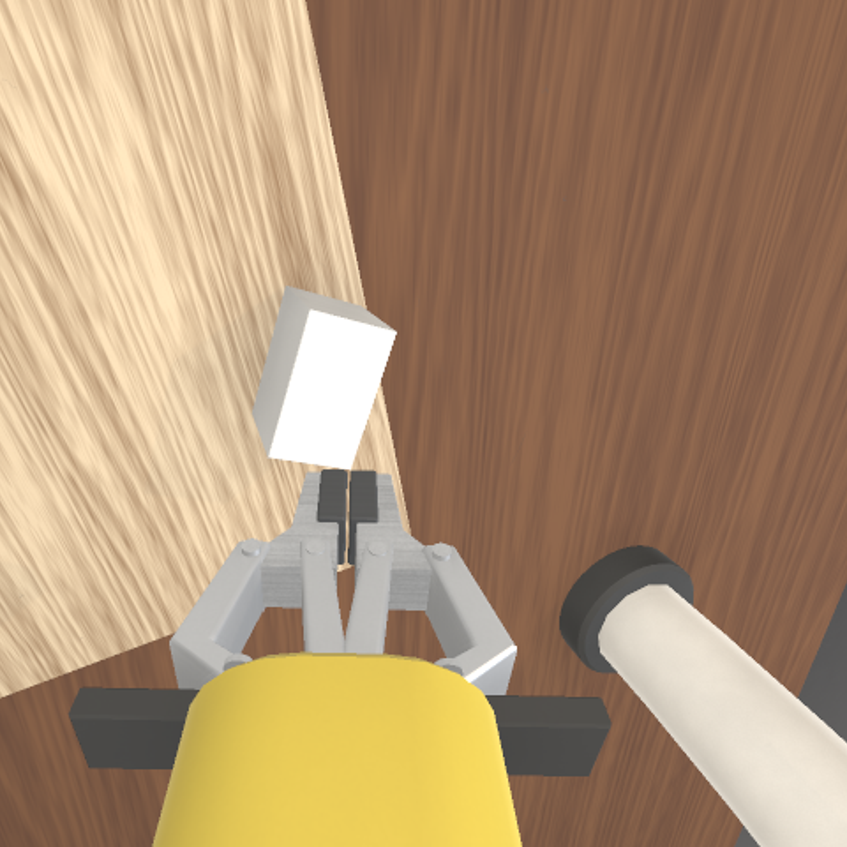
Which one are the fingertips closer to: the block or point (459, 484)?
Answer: The block.
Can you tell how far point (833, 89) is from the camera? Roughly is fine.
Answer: 11 inches.
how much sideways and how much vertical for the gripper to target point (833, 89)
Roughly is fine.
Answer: 9 inches to the right / 4 inches up.
